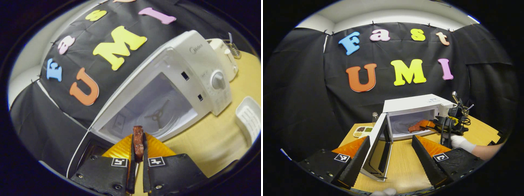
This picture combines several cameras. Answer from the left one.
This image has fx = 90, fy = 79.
(1) how far away is the point at 86,115 from the camera in this shot
(in centimeters) Tell me briefly.
Solution: Depth: 82.1 cm.
(2) What's the spatial distance between the microwave located at 191,67 and the point at 169,131 in centimeters? Tell me briefly.
Solution: Looks like 23.2 cm.
(3) Of the microwave located at 191,67 and the point at 84,55, which lies nearer to the camera? Answer in a sentence.
Solution: The microwave located at 191,67 is closest.
(4) How far does the point at 164,149 lie from the point of view of this shot in centimeters? Answer in a sentence.
Solution: I'd say 7.9 cm.
(5) What depth would a depth sensor at the camera report for the point at 68,83 in centimeters? Answer in a sentence.
Solution: I'd say 71.6 cm.
